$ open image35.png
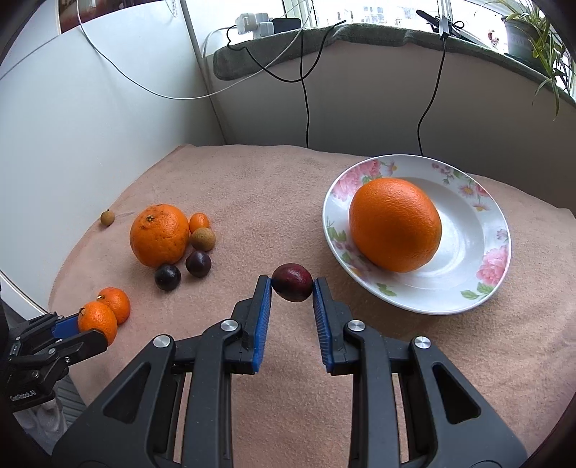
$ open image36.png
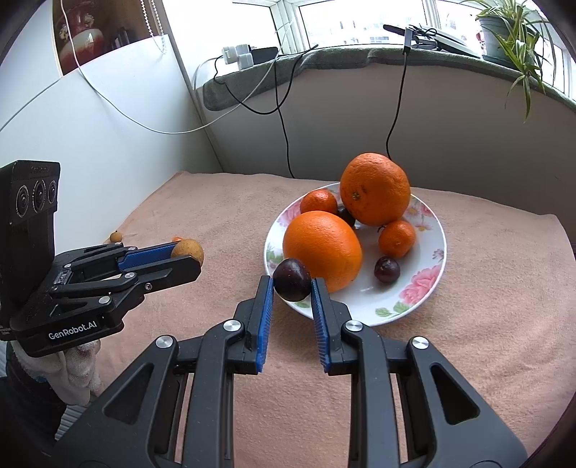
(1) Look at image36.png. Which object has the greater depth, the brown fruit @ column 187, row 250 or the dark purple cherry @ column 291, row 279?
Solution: It would be the brown fruit.
